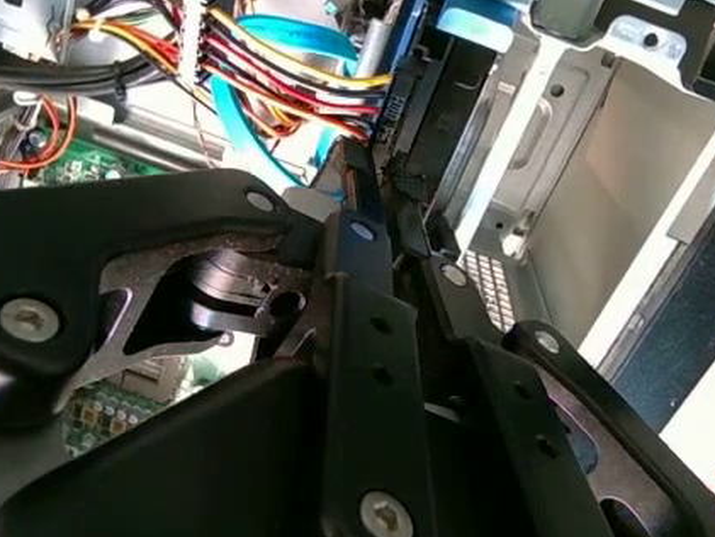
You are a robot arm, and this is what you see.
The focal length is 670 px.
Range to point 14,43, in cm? Point 14,43 is at a depth of 26.4 centimeters.
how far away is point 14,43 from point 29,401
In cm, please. The direct distance between point 29,401 and point 14,43 works out to 24.8 centimeters.
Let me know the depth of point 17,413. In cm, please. The distance between the lens and point 17,413 is 6.7 centimeters.
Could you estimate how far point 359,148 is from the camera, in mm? The range from the camera to point 359,148 is 165 millimeters.
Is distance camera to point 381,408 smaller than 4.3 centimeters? No.
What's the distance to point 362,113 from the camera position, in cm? The estimated depth of point 362,113 from the camera is 17.0 centimeters.
